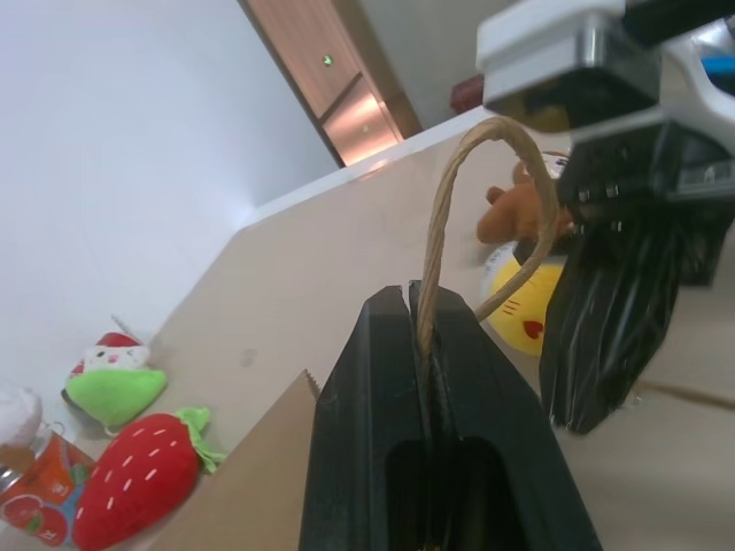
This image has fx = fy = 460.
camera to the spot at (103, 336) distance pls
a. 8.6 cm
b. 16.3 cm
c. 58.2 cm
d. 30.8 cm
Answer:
c
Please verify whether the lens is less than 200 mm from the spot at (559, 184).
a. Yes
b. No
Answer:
a
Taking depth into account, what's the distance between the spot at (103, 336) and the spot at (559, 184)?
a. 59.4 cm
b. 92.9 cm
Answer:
a
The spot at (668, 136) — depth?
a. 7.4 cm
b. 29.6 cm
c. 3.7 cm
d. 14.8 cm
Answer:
d
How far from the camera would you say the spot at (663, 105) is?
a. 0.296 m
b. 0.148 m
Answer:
b
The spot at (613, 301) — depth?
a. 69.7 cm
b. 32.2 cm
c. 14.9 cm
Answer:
c
